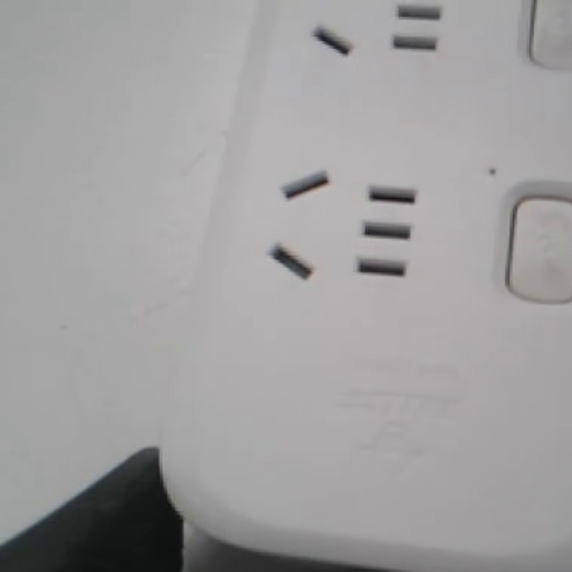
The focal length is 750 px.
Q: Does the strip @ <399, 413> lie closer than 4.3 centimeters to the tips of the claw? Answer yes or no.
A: Yes
